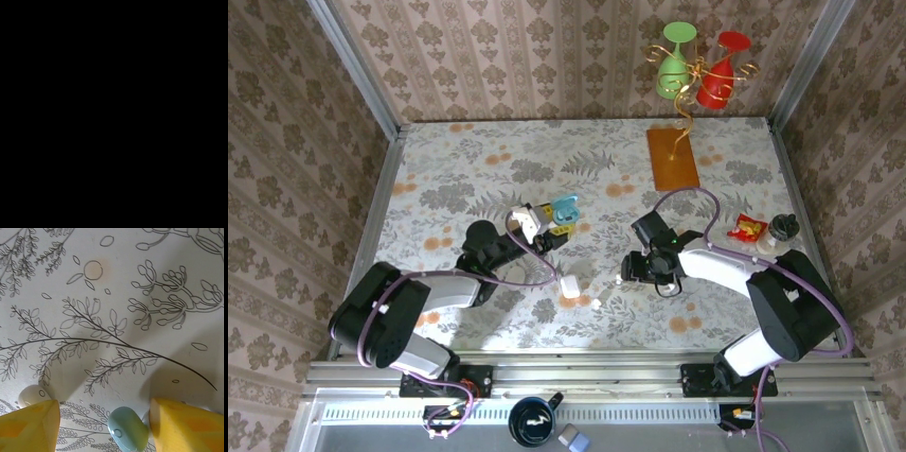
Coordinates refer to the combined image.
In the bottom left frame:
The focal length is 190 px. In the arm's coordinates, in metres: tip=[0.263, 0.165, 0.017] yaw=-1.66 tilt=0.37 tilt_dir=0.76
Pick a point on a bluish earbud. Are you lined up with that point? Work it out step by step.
Bluish earbud: at (127, 429)
Going straight down, the gripper lands at: (109, 401)
Offset right in the image ≈ 0.012 m
Offset up in the image ≈ -0.005 m
Image right, in the arm's axes = (cos(yaw), sin(yaw)) = (cos(-1.66), sin(-1.66)) = (-0.089, -0.996)
Image up, in the arm's axes = (-sin(yaw), cos(yaw)) = (0.996, -0.089)
Move = offset right × image right + offset up × image up = 0.012 × (-0.089, -0.996) + (-0.005) × (0.996, -0.089) = (-0.006, -0.012) m
Target = tip + move = (0.263, 0.165) + (-0.006, -0.012) = (0.257, 0.153) m
Length of the move = √((-0.006)² + (-0.012)²) = 0.013 m
Lined up (within 0.02 m)? 0.013 < 0.02, so yes
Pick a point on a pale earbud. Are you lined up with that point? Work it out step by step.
Pale earbud: at (34, 395)
Going straight down, the gripper lands at: (109, 401)
Offset right in the image ≈ -0.039 m
Offset up in the image ≈ 0.003 m
Image right, in the arm's axes = (cos(yaw), sin(yaw)) = (cos(-1.66), sin(-1.66)) = (-0.089, -0.996)
Image up, in the arm's axes = (-sin(yaw), cos(yaw)) = (0.996, -0.089)
Move = offset right × image right + offset up × image up = -0.039 × (-0.089, -0.996) + 0.003 × (0.996, -0.089) = (0.006, 0.039) m
Target = tip + move = (0.263, 0.165) + (0.006, 0.039) = (0.269, 0.204) m
Length of the move = √(0.006² + 0.039²) = 0.039 m
Lined up (within 0.02 m)? 0.039 ≥ 0.02, so no
